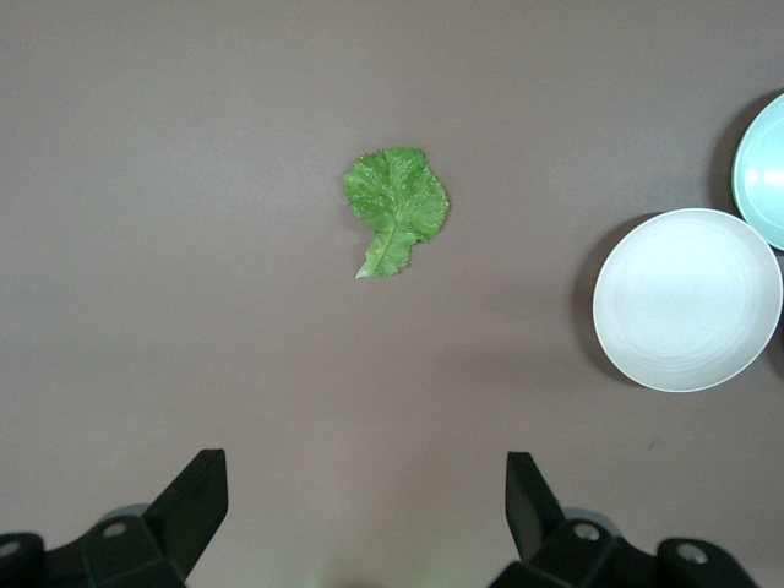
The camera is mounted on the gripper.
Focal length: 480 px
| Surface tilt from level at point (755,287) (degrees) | 27° |
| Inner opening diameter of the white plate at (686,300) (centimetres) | 21.0 cm |
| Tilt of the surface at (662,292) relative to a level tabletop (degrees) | 2° |
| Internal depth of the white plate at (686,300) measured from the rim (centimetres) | 2.1 cm |
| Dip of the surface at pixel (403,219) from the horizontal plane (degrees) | 6° |
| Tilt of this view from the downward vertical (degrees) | 8° |
